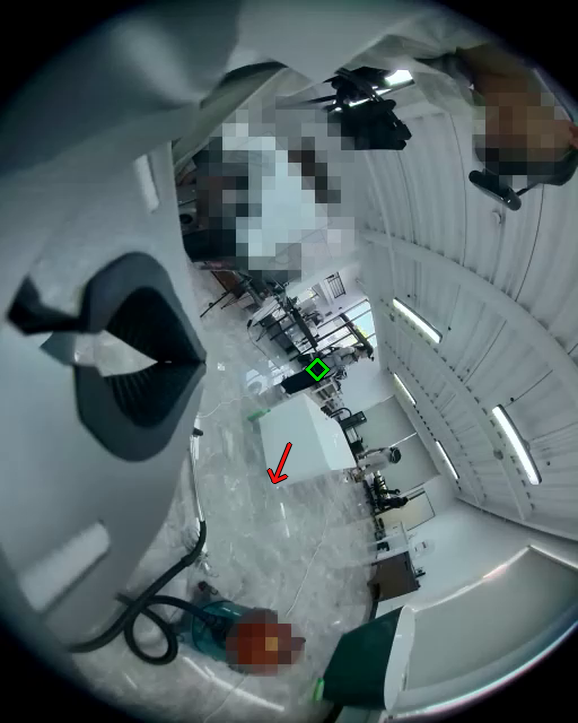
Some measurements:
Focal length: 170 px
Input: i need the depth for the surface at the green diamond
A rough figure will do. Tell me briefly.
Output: Depth: 261 centimetres.
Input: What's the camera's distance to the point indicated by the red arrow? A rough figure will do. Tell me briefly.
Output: About 128 centimetres from the camera.
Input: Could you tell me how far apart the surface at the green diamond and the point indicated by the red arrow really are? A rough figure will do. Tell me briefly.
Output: Close to 171 centimetres.
